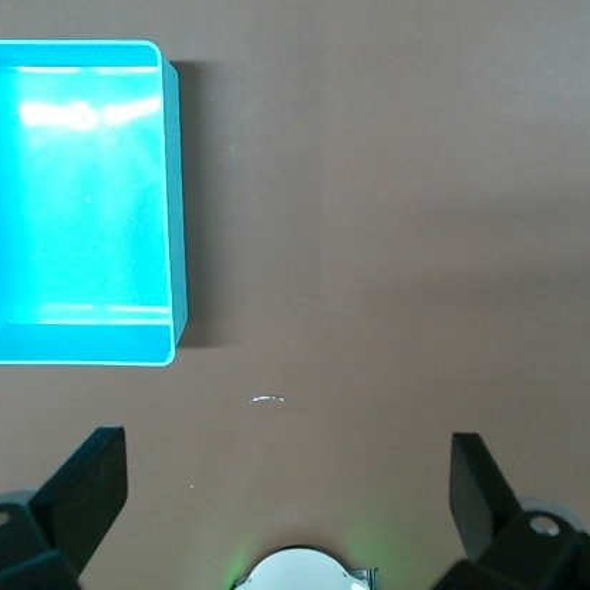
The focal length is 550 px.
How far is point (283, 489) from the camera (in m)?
0.71
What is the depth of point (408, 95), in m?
0.62
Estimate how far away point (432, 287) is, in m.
0.66
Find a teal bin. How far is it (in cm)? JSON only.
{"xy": [50, 138], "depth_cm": 62.2}
